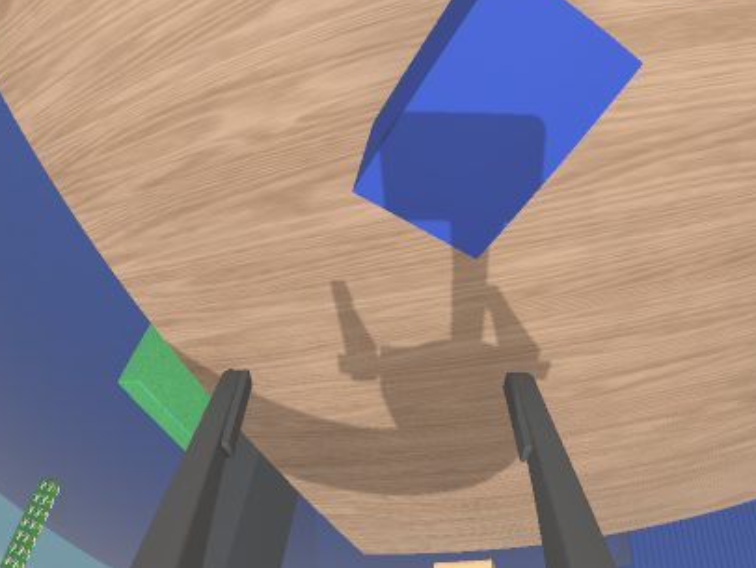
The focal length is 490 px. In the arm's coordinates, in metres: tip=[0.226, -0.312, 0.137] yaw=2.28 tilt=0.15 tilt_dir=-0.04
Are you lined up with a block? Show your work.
Block: at (490, 107)
Going straight down, the gripper lands at: (405, 177)
Offset right in the image ≈ 0.022 m
Offset up in the image ≈ 0.049 m
Image right, in the arm's axes = (cos(yaw), sin(yaw)) = (cos(2.28), sin(2.28)) = (-0.651, 0.759)
Image up, in the arm's axes = (-sin(yaw), cos(yaw)) = (-0.759, -0.651)
Move = offset right × image right + offset up × image up = 0.022 × (-0.651, 0.759) + 0.049 × (-0.759, -0.651) = (-0.052, -0.015) m
Goal = tip + move = (0.226, -0.312) + (-0.052, -0.015) = (0.174, -0.327) m
Distance to move = √((-0.052)² + (-0.015)²) = 0.054 m
Lined up (within 0.02 m)? 0.054 ≥ 0.02, so no
